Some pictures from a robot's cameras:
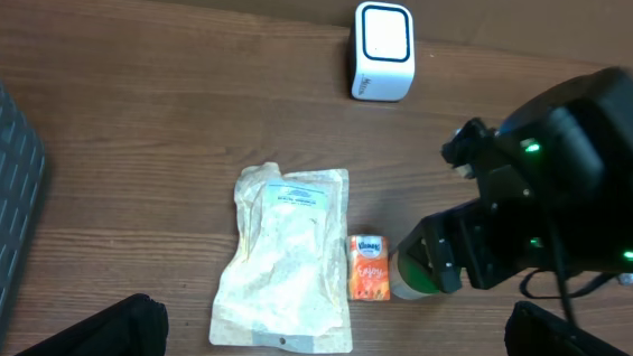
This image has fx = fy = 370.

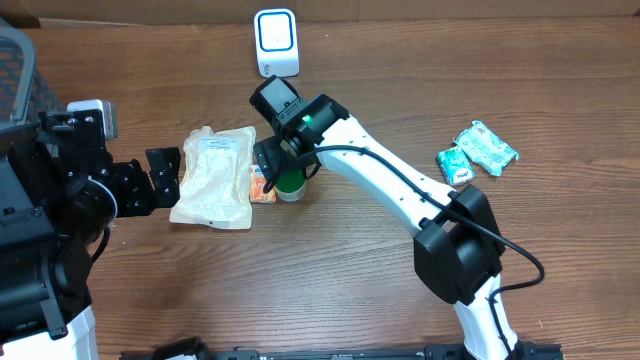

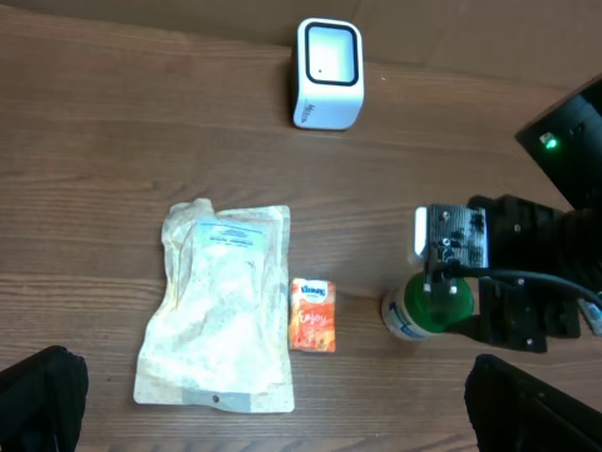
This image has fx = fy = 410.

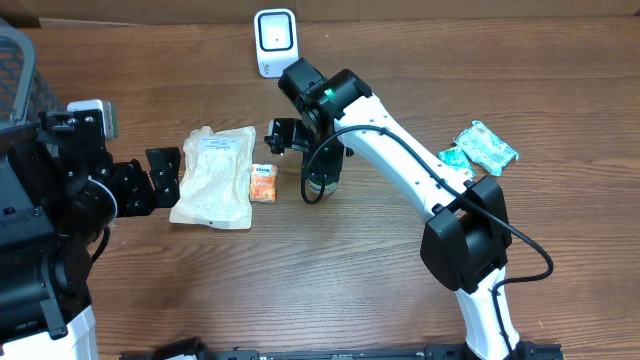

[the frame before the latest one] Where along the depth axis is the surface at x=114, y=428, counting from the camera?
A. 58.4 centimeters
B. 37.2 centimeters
B. 37.2 centimeters
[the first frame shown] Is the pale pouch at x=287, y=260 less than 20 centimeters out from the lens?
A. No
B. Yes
A. No
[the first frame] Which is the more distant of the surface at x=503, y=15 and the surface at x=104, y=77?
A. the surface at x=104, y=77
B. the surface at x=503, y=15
B. the surface at x=503, y=15
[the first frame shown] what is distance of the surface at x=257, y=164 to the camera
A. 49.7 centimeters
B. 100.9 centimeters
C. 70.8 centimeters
A. 49.7 centimeters
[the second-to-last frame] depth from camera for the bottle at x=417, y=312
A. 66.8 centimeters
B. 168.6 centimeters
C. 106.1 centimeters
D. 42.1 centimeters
D. 42.1 centimeters
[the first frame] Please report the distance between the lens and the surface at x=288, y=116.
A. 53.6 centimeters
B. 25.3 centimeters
A. 53.6 centimeters
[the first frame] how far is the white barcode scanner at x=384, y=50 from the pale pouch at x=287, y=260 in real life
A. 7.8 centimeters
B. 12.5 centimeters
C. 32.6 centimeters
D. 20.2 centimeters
C. 32.6 centimeters
